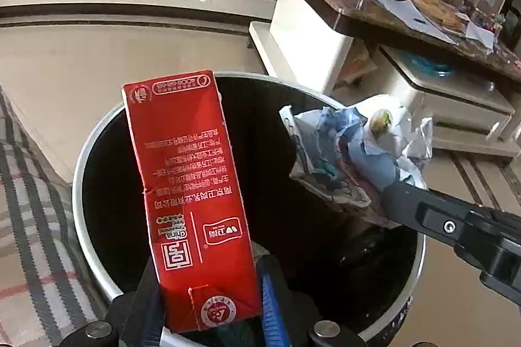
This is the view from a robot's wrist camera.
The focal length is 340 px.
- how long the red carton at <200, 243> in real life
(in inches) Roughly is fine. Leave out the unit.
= 3
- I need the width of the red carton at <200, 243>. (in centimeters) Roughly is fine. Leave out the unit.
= 3
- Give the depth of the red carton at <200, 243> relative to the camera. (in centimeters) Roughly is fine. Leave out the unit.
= 10
